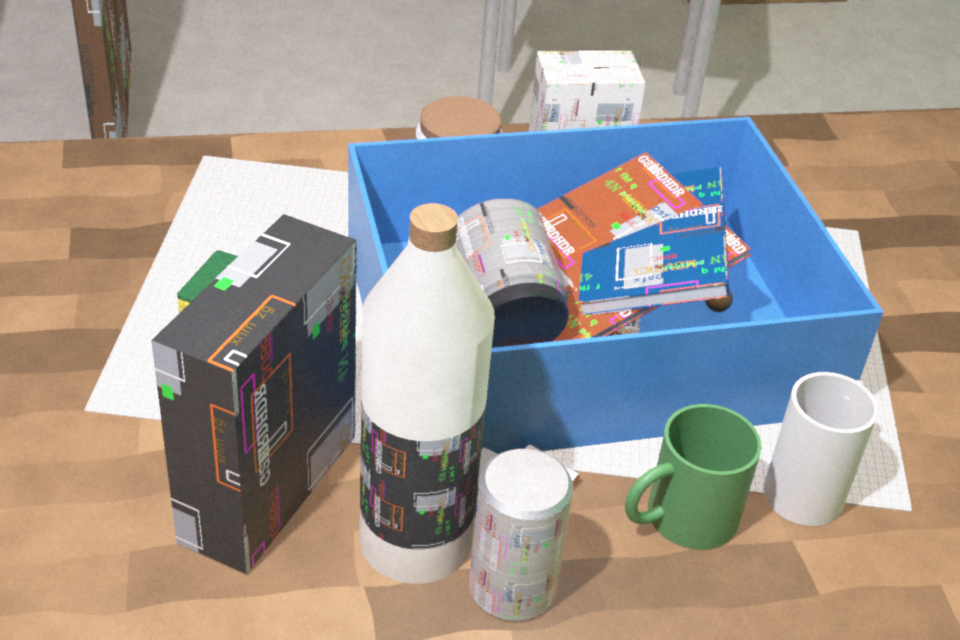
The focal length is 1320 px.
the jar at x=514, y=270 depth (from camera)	1075 millimetres
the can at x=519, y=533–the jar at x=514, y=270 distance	248 millimetres
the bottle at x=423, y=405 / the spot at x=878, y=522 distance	429 millimetres
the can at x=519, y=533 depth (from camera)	912 millimetres
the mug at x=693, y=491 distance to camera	1004 millimetres
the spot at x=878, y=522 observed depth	1080 millimetres
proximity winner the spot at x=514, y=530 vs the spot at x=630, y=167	the spot at x=514, y=530
